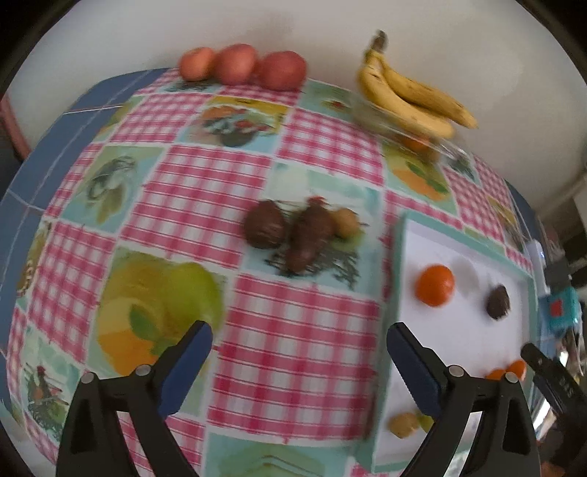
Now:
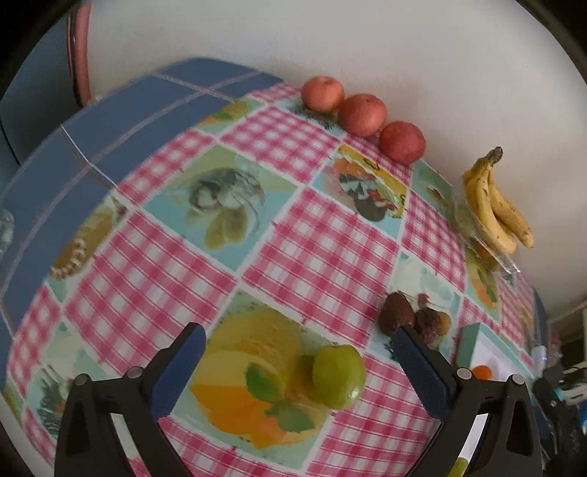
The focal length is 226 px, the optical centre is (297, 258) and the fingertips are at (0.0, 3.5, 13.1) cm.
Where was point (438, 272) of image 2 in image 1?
[334, 171]
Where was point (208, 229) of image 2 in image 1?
[98, 211]
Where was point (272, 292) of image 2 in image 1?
[141, 239]
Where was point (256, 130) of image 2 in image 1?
[135, 120]
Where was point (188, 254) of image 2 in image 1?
[87, 235]
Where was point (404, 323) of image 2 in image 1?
[266, 227]
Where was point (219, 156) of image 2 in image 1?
[106, 154]
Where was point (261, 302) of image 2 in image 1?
[132, 251]
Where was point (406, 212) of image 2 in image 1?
[285, 127]
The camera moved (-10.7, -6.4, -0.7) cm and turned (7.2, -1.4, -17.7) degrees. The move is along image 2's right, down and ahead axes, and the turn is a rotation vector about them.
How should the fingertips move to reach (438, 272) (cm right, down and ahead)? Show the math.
Match in image 1: (334, 171)
Lens distortion: too large to triangulate
Depth ~ 24.0 cm
Right of the camera ~ 17.5 cm
Down from the camera ~ 1.8 cm
Offset = (right, down, depth) - fingertips = (17.5, 1.8, 24.0) - (0.0, 3.5, 13.1) = (17.5, -1.7, 10.9) cm
Between the fingers? no
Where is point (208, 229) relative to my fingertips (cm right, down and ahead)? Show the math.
Match in image 1: (98, 211)
Lens distortion: too large to triangulate
Depth ~ 18.7 cm
Right of the camera ~ -7.8 cm
Down from the camera ~ -2.5 cm
Offset = (right, down, depth) - fingertips = (-7.8, -2.5, 18.7) - (0.0, 3.5, 13.1) = (-7.8, -6.0, 5.6) cm
Between the fingers? no
